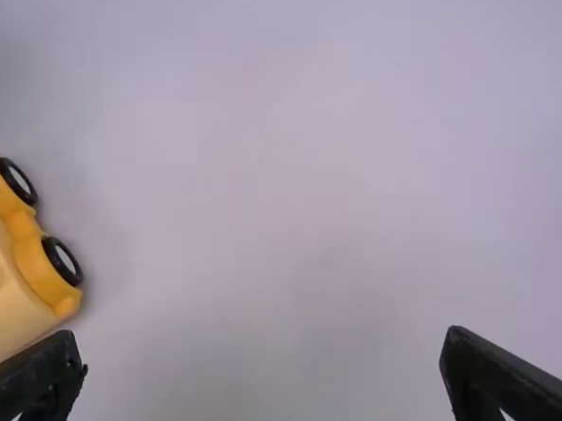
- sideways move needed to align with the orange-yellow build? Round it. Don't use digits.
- left: four inches
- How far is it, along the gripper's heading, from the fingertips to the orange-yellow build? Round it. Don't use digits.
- two inches
